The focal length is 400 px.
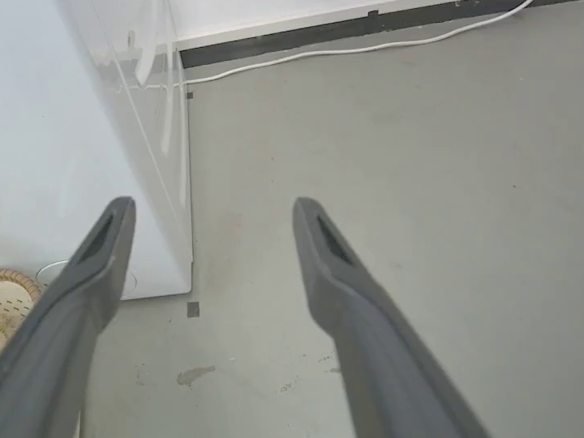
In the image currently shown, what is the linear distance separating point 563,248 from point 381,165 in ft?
0.80

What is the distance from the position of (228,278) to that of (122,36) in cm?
33.7

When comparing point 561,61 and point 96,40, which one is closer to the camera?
point 96,40

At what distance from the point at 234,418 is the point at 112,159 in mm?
318

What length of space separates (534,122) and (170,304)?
62.2 centimetres

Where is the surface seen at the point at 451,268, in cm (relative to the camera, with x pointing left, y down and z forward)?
(-19.4, 5.9, 55.5)

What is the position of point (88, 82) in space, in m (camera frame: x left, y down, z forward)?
(0.128, -0.087, 0.226)

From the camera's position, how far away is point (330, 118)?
713 mm

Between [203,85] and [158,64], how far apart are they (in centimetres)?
32.5

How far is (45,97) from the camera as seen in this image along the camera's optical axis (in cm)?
22.7

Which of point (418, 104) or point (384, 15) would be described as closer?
point (418, 104)

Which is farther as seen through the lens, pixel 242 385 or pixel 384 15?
pixel 384 15

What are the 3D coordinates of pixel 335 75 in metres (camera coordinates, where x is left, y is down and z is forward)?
(-0.081, -0.277, 0.777)

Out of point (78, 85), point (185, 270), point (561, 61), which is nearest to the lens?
point (78, 85)

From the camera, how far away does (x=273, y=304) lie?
0.52 meters

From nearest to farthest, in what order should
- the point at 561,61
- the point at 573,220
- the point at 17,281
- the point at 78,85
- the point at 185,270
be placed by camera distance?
the point at 78,85 → the point at 17,281 → the point at 185,270 → the point at 573,220 → the point at 561,61

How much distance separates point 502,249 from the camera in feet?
1.87

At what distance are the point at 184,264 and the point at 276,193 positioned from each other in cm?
21.5

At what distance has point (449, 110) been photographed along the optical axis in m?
0.71

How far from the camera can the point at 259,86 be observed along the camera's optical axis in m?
0.77

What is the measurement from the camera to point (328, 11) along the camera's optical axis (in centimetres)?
77.6

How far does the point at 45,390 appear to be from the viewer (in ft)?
0.18

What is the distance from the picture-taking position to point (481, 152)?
66.2 cm
